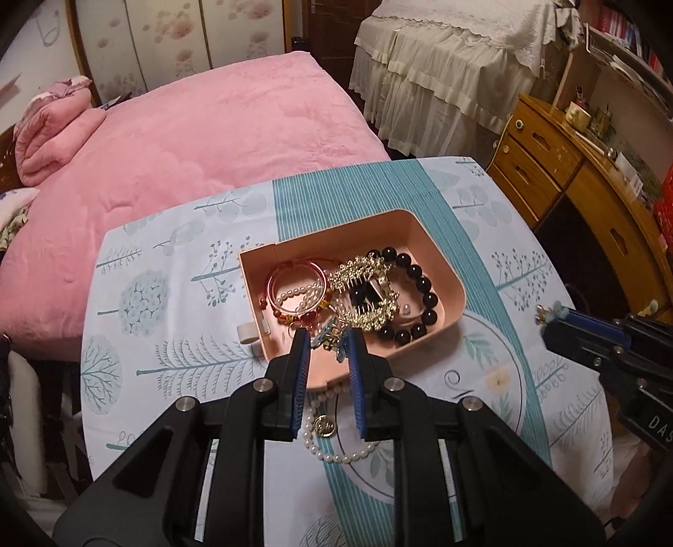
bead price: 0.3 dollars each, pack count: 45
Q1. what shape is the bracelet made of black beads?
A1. it's a round loop.

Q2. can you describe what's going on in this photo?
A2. a dark two-fingered gripper is reaching over a table with a leafy patterned cloth, where an open box holds a pile of jewelry. behind it there's a bed and a wooden desk with drawers. another gripper pokes in from the right side.

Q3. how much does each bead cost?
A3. 0.3 dollars

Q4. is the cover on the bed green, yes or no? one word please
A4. no

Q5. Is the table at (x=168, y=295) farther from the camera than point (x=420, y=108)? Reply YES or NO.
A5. NO

